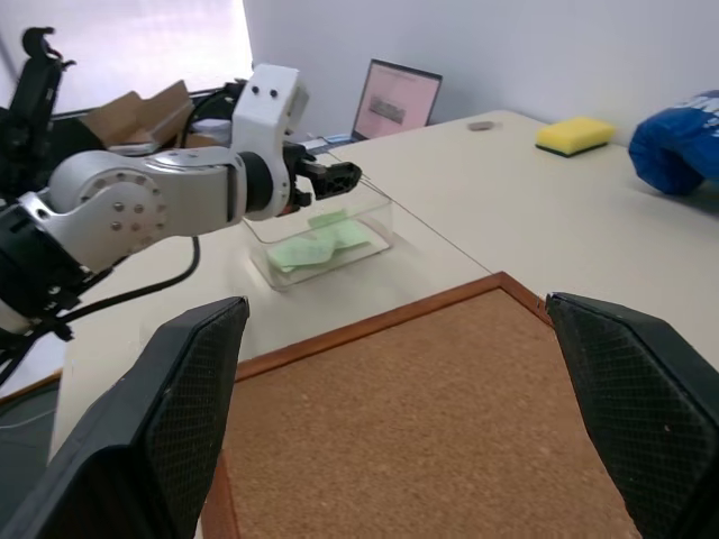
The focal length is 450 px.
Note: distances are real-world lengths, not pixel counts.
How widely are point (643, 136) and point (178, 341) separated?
0.618 m

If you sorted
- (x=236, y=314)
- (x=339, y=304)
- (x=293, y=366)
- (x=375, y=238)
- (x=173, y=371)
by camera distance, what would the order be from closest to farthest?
(x=173, y=371) < (x=236, y=314) < (x=293, y=366) < (x=339, y=304) < (x=375, y=238)

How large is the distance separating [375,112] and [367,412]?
39.19 inches

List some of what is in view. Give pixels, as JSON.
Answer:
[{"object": "clear box", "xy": [319, 243]}]

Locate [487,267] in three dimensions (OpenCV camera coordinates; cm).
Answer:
(13.6, 0.0, 45.5)

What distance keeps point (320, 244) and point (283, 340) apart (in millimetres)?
159

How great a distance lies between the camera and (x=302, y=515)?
243 millimetres

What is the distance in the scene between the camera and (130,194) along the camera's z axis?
0.262 metres

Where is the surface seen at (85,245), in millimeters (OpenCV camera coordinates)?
(-159, -13, 257)

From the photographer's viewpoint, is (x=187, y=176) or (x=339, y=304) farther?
(x=339, y=304)

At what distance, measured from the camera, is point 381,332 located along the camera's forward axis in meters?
0.368

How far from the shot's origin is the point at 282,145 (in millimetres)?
380

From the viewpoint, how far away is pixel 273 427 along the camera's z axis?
0.971ft

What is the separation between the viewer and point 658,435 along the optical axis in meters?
0.065

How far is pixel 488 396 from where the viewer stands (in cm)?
30.2

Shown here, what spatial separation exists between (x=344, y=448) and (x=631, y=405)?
232 millimetres

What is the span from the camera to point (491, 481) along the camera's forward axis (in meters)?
0.251

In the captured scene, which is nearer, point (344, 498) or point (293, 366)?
point (344, 498)
